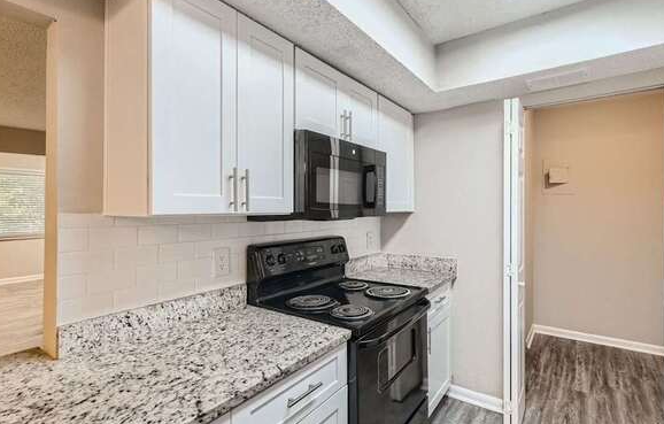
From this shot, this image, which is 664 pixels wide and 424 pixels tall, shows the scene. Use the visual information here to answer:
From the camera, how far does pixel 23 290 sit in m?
4.90

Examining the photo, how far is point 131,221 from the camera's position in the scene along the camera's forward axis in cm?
137

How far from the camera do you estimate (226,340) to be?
4.23ft

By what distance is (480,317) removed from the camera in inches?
96.5

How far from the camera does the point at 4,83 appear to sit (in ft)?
9.91

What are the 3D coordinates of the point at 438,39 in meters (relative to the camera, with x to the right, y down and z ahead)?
(0.67, -1.09, 2.14)

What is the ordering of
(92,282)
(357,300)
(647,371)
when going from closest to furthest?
(92,282) < (357,300) < (647,371)

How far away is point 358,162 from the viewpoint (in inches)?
76.8

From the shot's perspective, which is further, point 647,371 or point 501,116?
point 647,371

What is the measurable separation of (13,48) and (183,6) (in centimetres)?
192

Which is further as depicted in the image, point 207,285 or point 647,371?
point 647,371

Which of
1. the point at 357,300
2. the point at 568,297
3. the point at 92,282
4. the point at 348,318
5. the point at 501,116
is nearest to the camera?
the point at 92,282

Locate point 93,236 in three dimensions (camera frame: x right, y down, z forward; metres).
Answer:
(-0.84, 0.08, 1.26)

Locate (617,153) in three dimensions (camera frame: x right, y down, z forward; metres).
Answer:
(2.87, -0.59, 3.34)

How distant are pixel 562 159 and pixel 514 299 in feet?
7.81

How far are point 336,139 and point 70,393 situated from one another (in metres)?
1.38

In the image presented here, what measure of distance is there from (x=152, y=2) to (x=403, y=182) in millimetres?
1908

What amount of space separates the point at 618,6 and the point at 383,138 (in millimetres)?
1373

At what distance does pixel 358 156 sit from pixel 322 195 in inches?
15.0

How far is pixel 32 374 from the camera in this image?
3.52 ft

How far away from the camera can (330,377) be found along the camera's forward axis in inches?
51.2

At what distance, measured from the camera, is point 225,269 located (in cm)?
169

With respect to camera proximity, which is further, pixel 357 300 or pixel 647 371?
pixel 647 371
